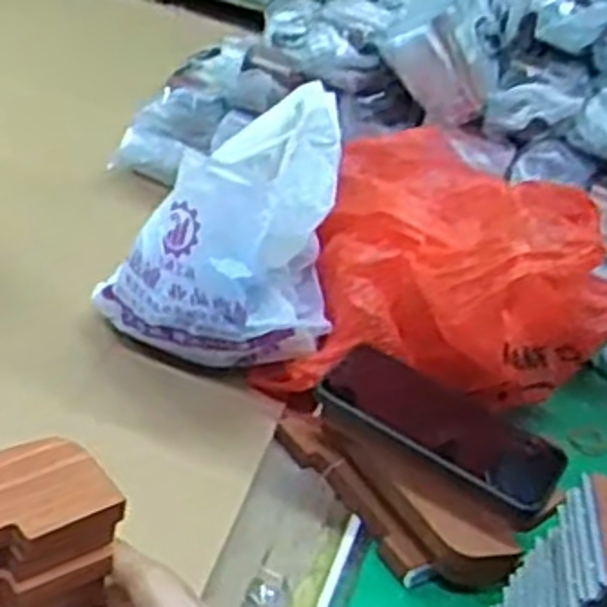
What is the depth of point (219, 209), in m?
0.67
